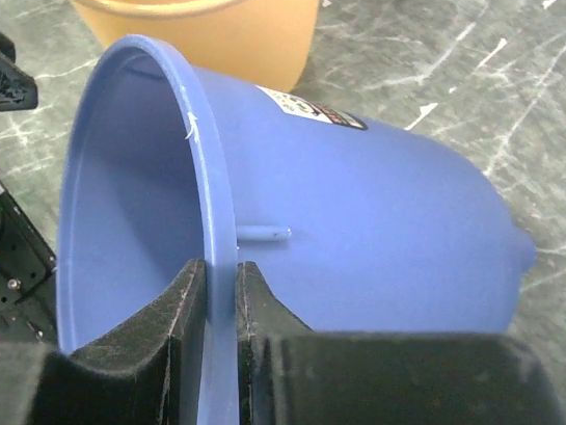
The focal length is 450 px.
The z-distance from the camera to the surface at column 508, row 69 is 20.8in.
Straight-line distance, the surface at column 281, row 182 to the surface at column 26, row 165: 17.6in.
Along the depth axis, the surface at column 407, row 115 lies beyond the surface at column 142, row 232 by 7.7in.
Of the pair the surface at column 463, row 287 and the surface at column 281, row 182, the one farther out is the surface at column 463, row 287.
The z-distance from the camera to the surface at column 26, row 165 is 19.9in.
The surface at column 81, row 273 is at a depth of 12.0in.
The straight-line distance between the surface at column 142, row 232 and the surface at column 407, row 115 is 13.1in.
